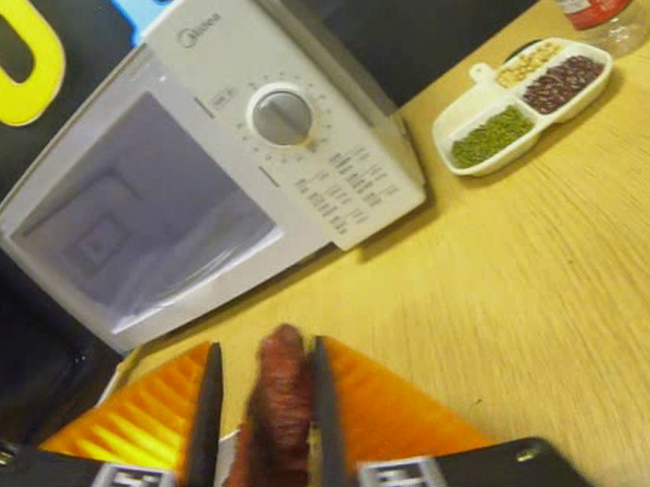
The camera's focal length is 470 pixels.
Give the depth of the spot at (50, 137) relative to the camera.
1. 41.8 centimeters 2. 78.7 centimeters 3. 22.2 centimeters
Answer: 2.
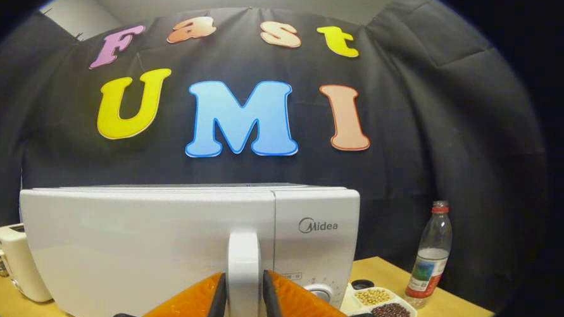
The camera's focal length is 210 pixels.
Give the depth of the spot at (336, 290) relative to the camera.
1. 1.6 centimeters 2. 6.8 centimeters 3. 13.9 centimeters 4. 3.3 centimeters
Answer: 3.
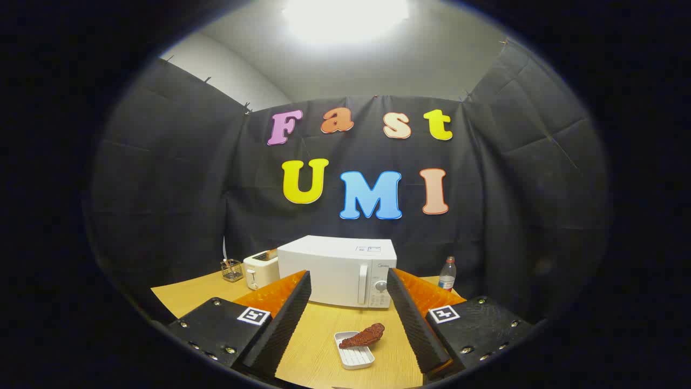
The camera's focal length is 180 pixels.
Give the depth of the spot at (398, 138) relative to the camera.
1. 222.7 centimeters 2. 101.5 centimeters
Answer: 2.
